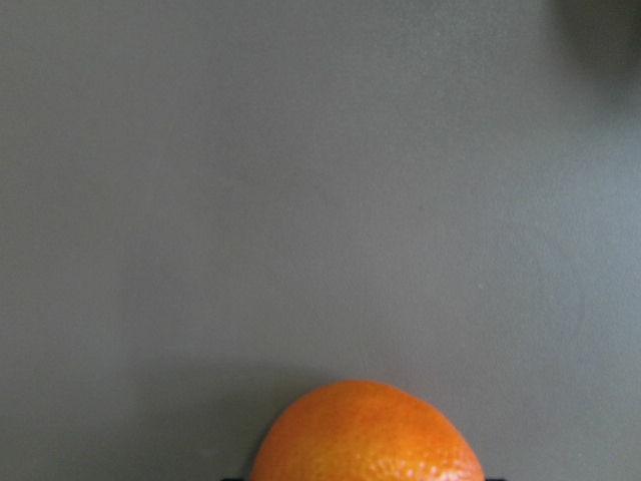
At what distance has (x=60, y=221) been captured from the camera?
0.167 m

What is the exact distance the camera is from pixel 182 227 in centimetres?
16.8

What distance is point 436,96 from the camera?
0.562 feet

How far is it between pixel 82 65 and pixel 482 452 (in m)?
0.204

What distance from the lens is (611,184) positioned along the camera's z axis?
17.3 cm

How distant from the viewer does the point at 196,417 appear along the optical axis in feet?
0.551

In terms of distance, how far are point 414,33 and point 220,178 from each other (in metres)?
0.089

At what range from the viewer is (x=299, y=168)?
0.170 m

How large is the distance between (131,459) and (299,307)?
82 mm

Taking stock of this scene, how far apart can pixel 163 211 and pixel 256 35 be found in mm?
73

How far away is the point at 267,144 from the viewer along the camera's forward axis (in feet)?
0.556

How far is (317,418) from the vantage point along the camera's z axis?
0.135m

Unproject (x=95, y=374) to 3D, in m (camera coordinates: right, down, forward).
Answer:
(-0.082, 0.049, 0.167)

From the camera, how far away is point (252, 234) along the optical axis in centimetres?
16.9

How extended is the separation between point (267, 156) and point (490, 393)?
120 millimetres

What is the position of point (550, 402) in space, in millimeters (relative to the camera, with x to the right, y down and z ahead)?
(85, 61, 172)

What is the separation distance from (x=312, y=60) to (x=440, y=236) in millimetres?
80

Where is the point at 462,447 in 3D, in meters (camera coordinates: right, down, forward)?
(0.041, 0.061, 0.135)
